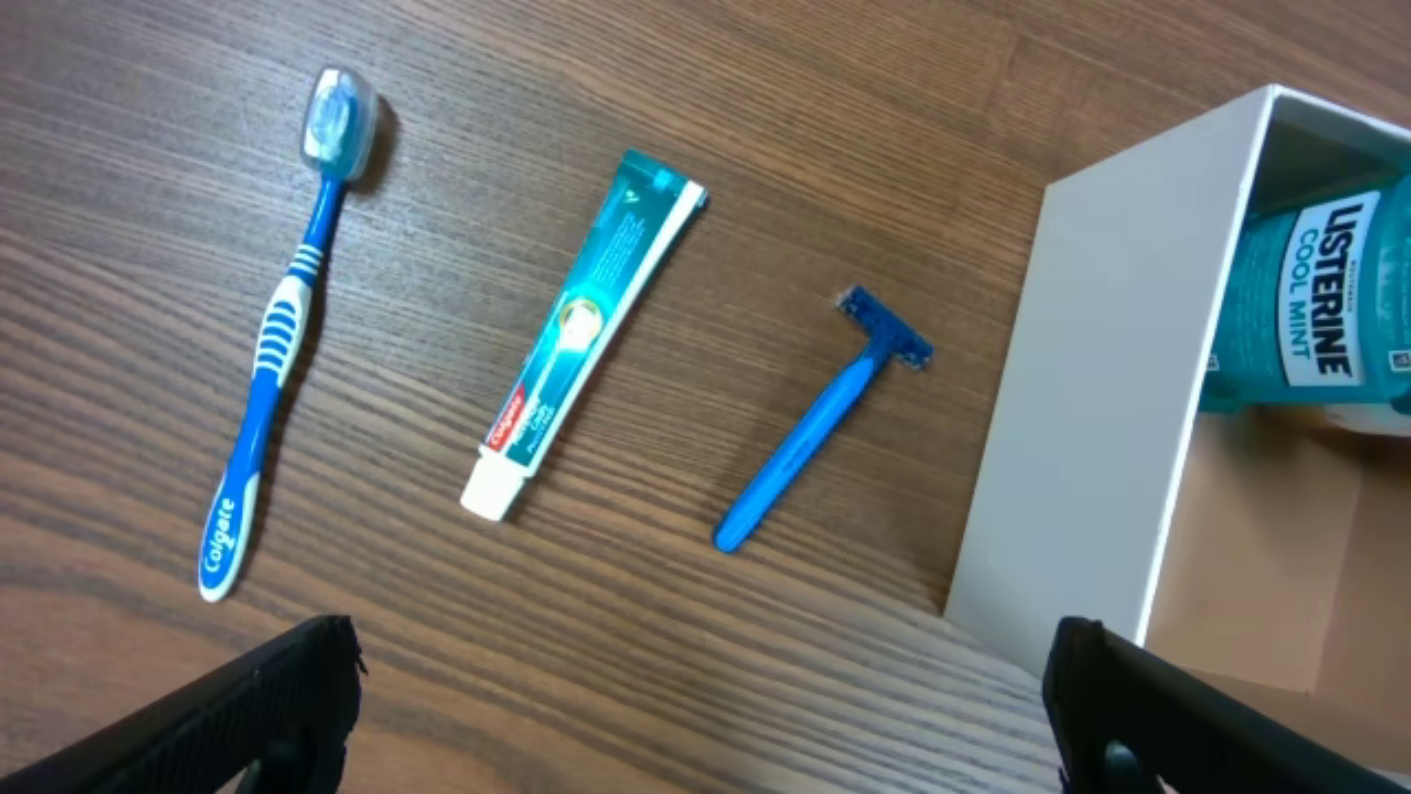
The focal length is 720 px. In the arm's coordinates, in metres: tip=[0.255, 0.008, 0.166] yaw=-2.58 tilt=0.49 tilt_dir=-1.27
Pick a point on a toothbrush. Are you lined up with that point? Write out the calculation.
Toothbrush: at (340, 117)
Going straight down, the gripper lands at: (640, 496)
Error right in the image ~ -0.102 m
Error up in the image ~ 0.128 m
Image right, in the arm's axes = (cos(yaw), sin(yaw)) = (cos(-2.58), sin(-2.58)) = (-0.846, -0.533)
Image up, in the arm's axes = (-sin(yaw), cos(yaw)) = (0.533, -0.846)
Move = error right * image right + error up * image up = -0.102 * (-0.846, -0.533) + 0.128 * (0.533, -0.846) = (0.155, -0.054) m
Target = tip + move = (0.255, 0.008) + (0.155, -0.054) = (0.410, -0.046) m
Distance to move = sqrt(0.155**2 + (-0.054)**2) = 0.164 m
Lined up (within 0.02 m)? 0.164 >= 0.02, so no
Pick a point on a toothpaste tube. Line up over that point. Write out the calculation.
Toothpaste tube: at (653, 201)
Going straight down, the gripper lands at: (640, 496)
Error right in the image ~ 0.002 m
Error up in the image ~ 0.109 m
Image right, in the arm's axes = (cos(yaw), sin(yaw)) = (cos(-2.58), sin(-2.58)) = (-0.846, -0.533)
Image up, in the arm's axes = (-sin(yaw), cos(yaw)) = (0.533, -0.846)
Move = error right * image right + error up * image up = 0.002 * (-0.846, -0.533) + 0.109 * (0.533, -0.846) = (0.056, -0.093) m
Target = tip + move = (0.255, 0.008) + (0.056, -0.093) = (0.311, -0.085) m
Distance to move = sqrt(0.056**2 + (-0.093)**2) = 0.109 m
Lined up to begin with (within 0.02 m)? 0.109 >= 0.02, so no
